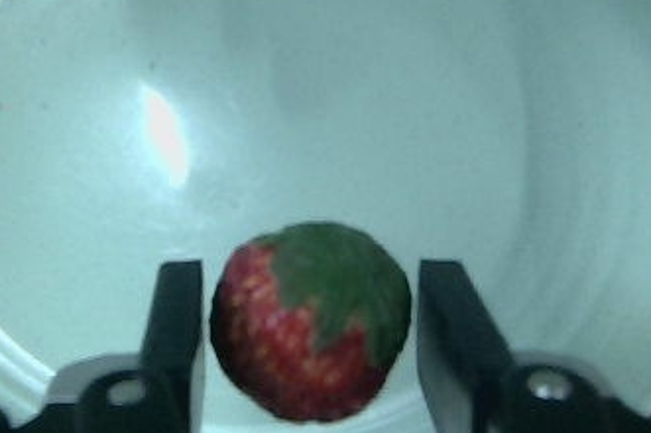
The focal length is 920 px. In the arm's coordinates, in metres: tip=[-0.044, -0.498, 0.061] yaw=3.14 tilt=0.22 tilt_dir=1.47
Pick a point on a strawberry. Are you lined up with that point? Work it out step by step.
Strawberry: pixel (313, 304)
Where the gripper would land: (314, 318)
Gap right in the picture ≈ 0.000 m
Gap up in the picture ≈ 0.011 m
Picture right, in the arm's axes = (cos(yaw), sin(yaw)) = (cos(3.14), sin(3.14)) = (-1.000, 0.002)
Picture up, in the arm's axes = (-sin(yaw), cos(yaw)) = (-0.002, -1.000)
Move = gap right × picture right + gap up × picture up = 0.000 × (-1.000, 0.002) + 0.011 × (-0.002, -1.000) = (0.000, -0.011) m
New position = tip + move = (-0.044, -0.498) + (0.000, -0.011) = (-0.044, -0.509) m
Length of the move = √(0.000² + (-0.011)²) = 0.011 m
Lined up (within 0.02 m)? 0.011 < 0.02, so yes
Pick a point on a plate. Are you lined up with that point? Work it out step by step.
Plate: pixel (181, 10)
Where the gripper would land: (314, 318)
Gap right in the picture ≈ -0.026 m
Gap up in the picture ≈ 0.040 m
Picture right, in the arm's axes = (cos(yaw), sin(yaw)) = (cos(3.14), sin(3.14)) = (-1.000, 0.002)
Picture up, in the arm's axes = (-sin(yaw), cos(yaw)) = (-0.002, -1.000)
Move = gap right × picture right + gap up × picture up = -0.026 × (-1.000, 0.002) + 0.040 × (-0.002, -1.000) = (0.026, -0.040) m
New position = tip + move = (-0.044, -0.498) + (0.026, -0.040) = (-0.018, -0.538) m
Length of the move = √(0.026² + (-0.040)²) = 0.048 m
Lined up (within 0.02 m)? 0.048 ≥ 0.02, so no
